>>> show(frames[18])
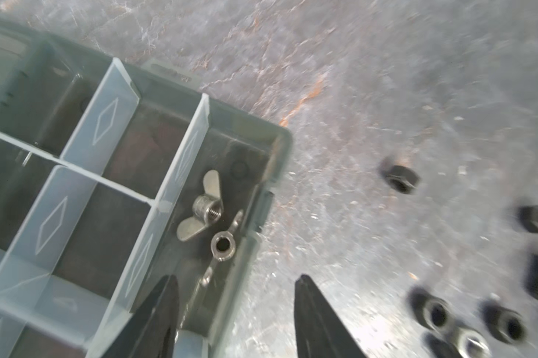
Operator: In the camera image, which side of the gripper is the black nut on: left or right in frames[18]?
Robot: Right.
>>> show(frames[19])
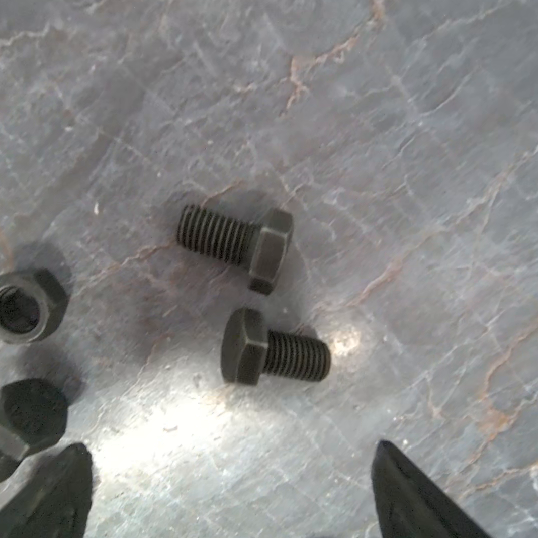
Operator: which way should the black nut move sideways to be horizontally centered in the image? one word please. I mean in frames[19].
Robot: Right.
